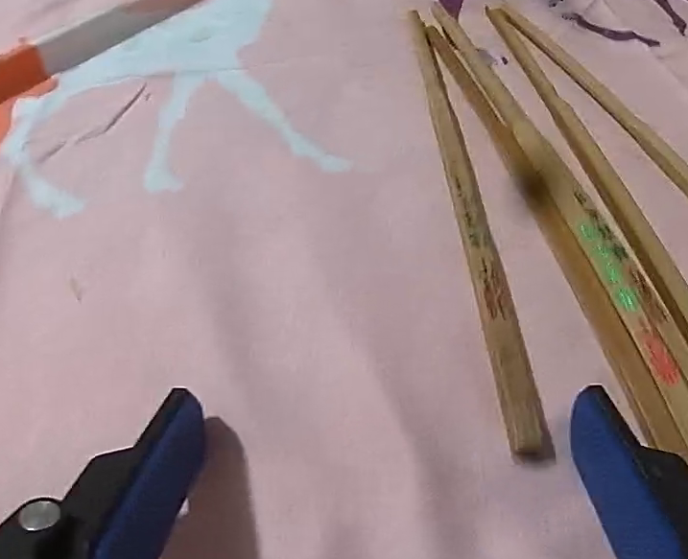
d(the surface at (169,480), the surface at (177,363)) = 4.2 cm
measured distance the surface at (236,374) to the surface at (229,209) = 5.5 cm
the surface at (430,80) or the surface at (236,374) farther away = the surface at (430,80)
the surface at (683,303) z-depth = 13.2 cm
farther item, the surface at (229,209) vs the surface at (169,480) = the surface at (229,209)
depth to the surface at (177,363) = 13.6 cm
